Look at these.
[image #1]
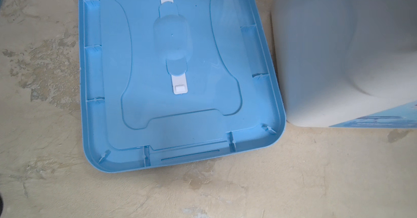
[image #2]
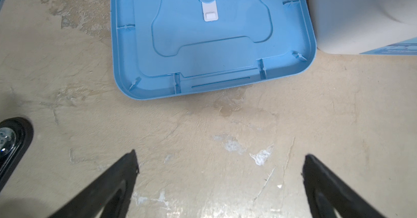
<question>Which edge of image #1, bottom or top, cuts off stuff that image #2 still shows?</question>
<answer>Bottom.</answer>
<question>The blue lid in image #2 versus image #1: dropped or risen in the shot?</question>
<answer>Risen.</answer>
